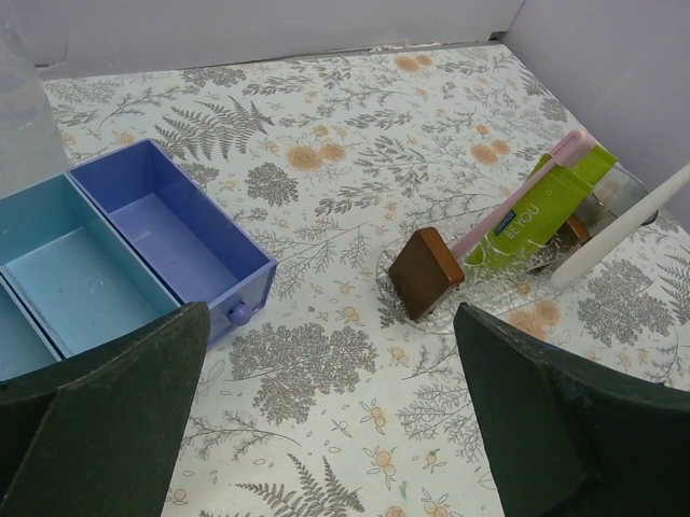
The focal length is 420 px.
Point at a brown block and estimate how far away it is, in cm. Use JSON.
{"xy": [425, 274], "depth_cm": 37.9}
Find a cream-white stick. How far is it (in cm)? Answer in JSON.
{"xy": [617, 232], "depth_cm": 26.3}
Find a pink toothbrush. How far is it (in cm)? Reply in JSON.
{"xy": [578, 142], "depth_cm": 30.9}
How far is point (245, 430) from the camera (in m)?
0.330
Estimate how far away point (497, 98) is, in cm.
67.7
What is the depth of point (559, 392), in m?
0.082
